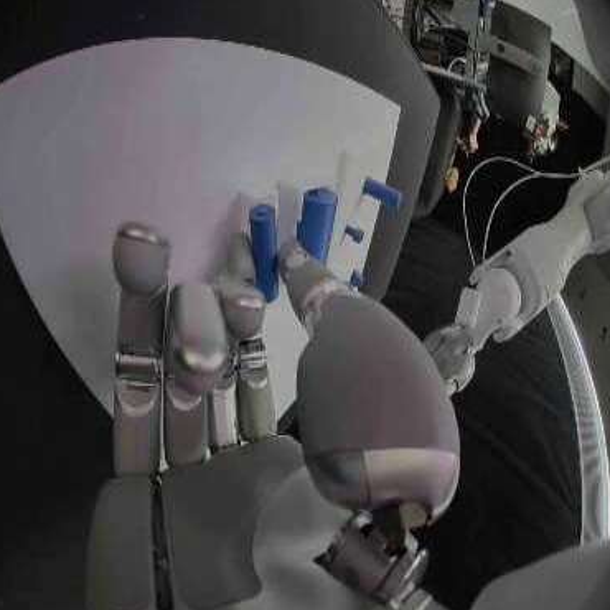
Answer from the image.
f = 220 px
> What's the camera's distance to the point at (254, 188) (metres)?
0.120 m
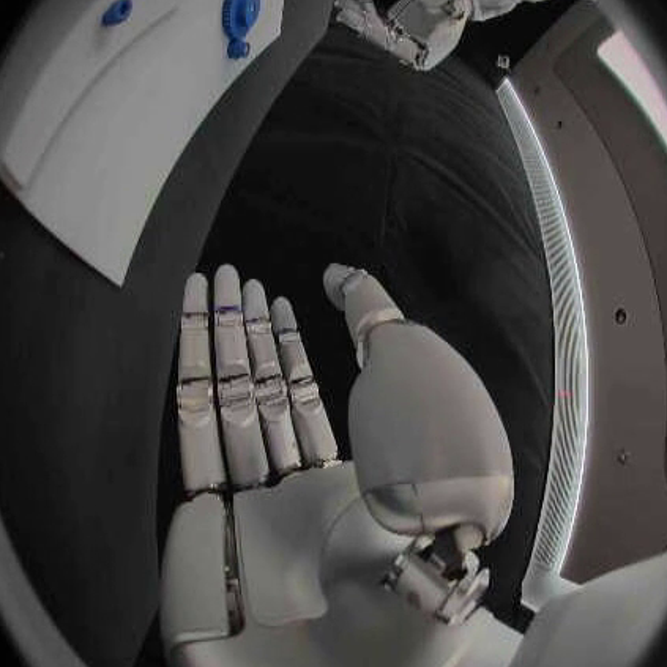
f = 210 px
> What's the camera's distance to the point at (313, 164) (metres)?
0.604 m
